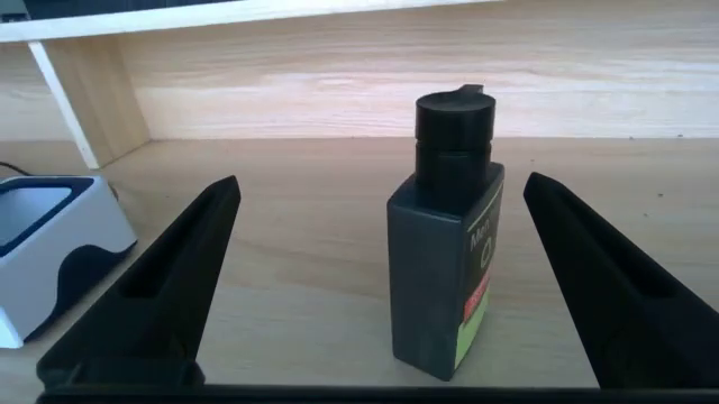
[request] Find a bottle and give the pixel.
[reply] 443,264
